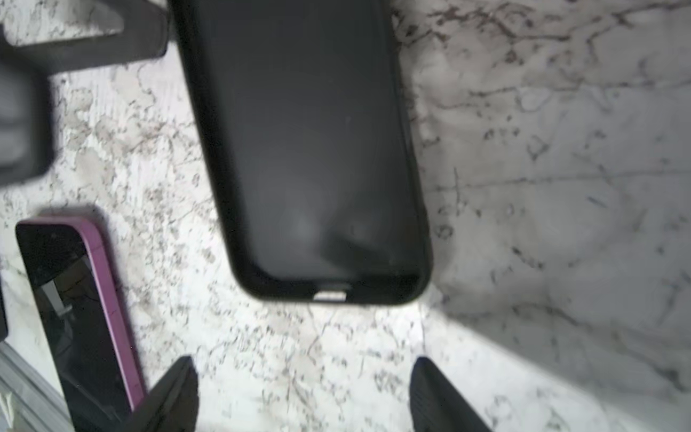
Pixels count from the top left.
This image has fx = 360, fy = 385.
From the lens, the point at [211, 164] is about 128 millimetres away.
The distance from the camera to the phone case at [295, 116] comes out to 118 millimetres.
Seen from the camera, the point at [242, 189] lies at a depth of 134 millimetres.
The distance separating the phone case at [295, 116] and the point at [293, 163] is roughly 16 millimetres.
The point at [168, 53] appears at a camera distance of 128 millimetres.
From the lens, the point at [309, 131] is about 118 millimetres away.
